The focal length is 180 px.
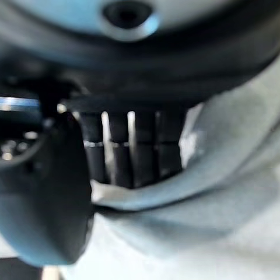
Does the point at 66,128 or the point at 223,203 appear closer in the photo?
the point at 66,128

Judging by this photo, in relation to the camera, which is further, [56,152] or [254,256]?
[254,256]

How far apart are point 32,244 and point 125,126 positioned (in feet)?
0.23

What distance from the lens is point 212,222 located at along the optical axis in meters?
0.10

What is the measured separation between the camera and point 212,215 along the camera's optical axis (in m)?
0.10

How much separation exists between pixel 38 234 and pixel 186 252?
74 millimetres

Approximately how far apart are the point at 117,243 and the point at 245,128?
0.300 feet

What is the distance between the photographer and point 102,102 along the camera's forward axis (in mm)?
72

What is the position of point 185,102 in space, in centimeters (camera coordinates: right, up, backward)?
(2.0, 1.6, -7.7)

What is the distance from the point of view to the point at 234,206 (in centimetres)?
9.4

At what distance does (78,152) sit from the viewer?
0.221 ft

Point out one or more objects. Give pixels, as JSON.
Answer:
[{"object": "bunched cloth", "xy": [236, 193]}]

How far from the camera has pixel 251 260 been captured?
0.291 ft

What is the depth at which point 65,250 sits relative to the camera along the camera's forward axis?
0.219 ft

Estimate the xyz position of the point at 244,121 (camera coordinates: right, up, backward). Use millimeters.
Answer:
(53, 9, -88)

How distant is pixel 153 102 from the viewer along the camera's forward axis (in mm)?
75

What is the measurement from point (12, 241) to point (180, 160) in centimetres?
8.1
